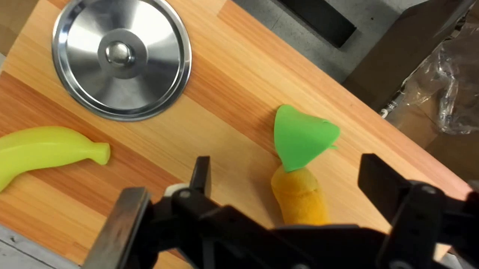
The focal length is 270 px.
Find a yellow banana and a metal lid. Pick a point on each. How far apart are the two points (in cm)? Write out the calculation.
Yellow banana: at (49, 149), depth ≈ 19.3 cm
Metal lid: at (122, 82), depth ≈ 20.7 cm
Difference in the image plane ≈ 6.7 cm
Depth difference = 20.7 - 19.3 = 1.4 cm
Straight-line distance = √(difference in the image plane² + depth difference²) = √(6.7² + 1.4²) = 6.8 cm
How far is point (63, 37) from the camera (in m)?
0.197
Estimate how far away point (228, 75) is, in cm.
21.5
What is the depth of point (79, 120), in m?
0.213
